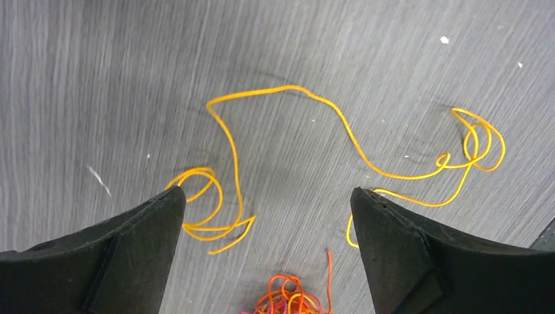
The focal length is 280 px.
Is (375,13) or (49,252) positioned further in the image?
(375,13)

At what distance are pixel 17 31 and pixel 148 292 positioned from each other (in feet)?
0.499

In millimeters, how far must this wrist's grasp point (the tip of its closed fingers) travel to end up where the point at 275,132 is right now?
52

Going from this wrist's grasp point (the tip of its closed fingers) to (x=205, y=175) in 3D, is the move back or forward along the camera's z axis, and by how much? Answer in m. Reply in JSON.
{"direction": "forward", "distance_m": 0.044}

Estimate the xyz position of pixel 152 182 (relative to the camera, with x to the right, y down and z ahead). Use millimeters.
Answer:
(-85, 17, 192)

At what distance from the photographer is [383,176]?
0.702 feet

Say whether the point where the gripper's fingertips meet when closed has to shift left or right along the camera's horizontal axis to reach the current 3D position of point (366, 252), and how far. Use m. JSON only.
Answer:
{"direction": "right", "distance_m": 0.043}

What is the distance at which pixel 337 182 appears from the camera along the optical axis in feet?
0.691

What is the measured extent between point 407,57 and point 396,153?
6.7cm

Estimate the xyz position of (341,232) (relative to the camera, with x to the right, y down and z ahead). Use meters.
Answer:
(0.053, 0.061, 0.231)

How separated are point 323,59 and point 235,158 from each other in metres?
0.085

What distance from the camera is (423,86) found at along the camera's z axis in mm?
188

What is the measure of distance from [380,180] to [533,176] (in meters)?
0.136

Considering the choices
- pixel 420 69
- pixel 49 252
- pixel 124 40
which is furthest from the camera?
pixel 420 69

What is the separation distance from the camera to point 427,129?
202 mm

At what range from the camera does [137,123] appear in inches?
6.85

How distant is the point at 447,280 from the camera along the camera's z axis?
70 millimetres

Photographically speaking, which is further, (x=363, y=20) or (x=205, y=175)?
(x=205, y=175)

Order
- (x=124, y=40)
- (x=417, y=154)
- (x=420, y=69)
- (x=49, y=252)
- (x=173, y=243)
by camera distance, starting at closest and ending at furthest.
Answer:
(x=49, y=252), (x=173, y=243), (x=124, y=40), (x=420, y=69), (x=417, y=154)

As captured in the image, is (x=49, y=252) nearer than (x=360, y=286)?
Yes

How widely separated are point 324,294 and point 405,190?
121mm

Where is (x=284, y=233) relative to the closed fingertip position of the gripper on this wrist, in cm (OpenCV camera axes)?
(0.9, 4.2, 7.5)

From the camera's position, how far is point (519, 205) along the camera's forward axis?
24.5 centimetres

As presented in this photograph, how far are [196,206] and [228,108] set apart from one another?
0.076 meters

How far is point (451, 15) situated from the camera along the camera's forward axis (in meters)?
0.172

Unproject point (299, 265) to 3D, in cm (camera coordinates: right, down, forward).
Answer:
(1.9, 9.1, 24.0)

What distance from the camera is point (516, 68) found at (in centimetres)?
19.2
